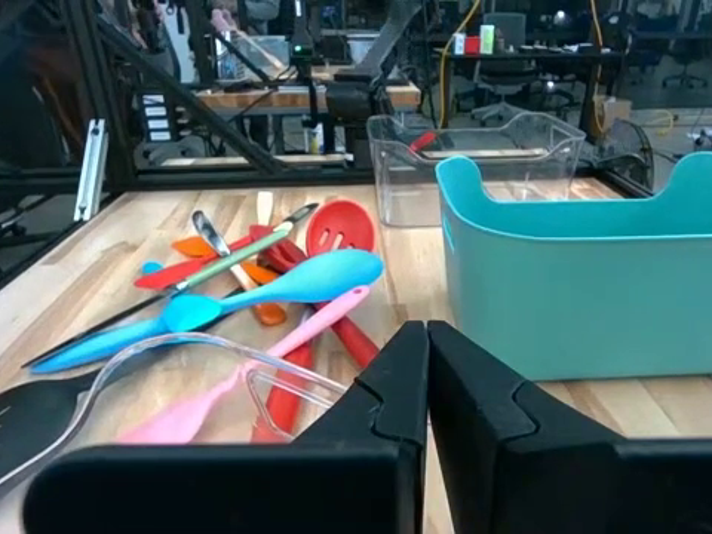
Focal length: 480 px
<question>Is pixel (312, 291) nearer the camera than pixel (481, 333) is? (Y/N)</question>
<answer>N</answer>
<question>If I'm looking through this camera, how far away is pixel (282, 251) in inches? Leave out the unit.</question>
<answer>18.9</answer>
<question>Camera distance of pixel (30, 190) in inches? Leave out the unit.</question>
<answer>30.0</answer>
<question>Give me the depth of pixel (466, 451). Use inches. Leave out the unit.</question>
<answer>3.0</answer>
<question>what's the real distance pixel (282, 251) to pixel (140, 79)
Use inches. Leave out the unit.</question>
<answer>16.4</answer>
